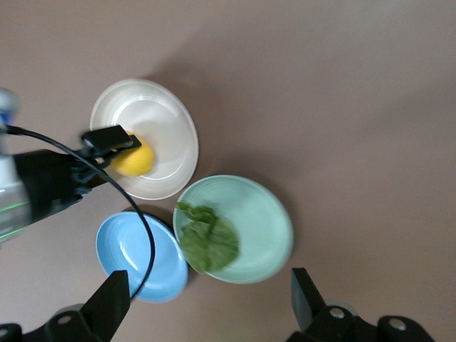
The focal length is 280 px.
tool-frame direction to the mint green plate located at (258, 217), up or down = down
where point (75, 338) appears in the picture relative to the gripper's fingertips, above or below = below
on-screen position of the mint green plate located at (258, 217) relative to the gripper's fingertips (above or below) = above
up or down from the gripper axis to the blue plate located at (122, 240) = down
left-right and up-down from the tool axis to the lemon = left: 133 mm and up: 43 mm
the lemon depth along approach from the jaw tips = 264 mm
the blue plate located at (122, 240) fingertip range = 440 mm
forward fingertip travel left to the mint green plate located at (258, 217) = 273 mm
